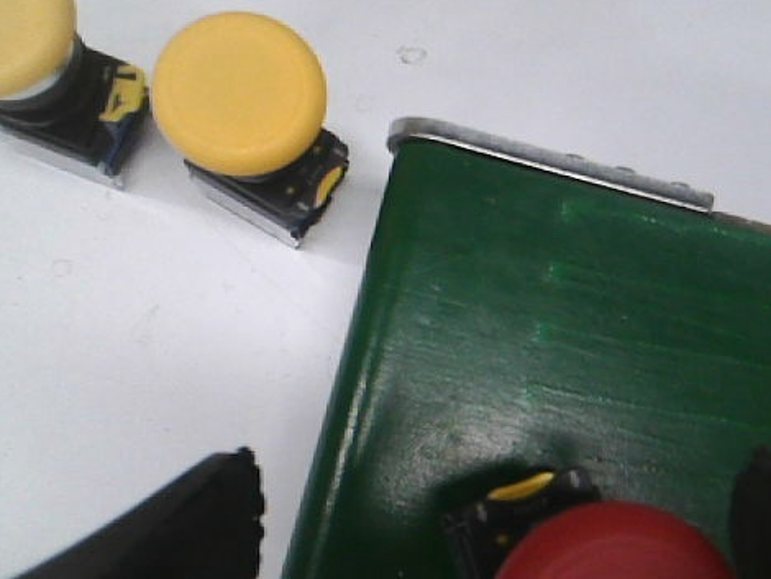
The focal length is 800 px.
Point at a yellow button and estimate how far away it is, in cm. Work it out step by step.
Pixel: (240, 84)
Opposite edges: (153, 81), (325, 106)
Span in the image = √((325 - 153)² + (106 - 81)²) = 174 px
True span ≈ 3.8 cm
Distance = focal length × true span / span in the image = 800 × 3.8 / 174 = 17.5 cm
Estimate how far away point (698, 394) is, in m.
0.195
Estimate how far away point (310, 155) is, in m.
0.220
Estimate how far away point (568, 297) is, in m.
0.194
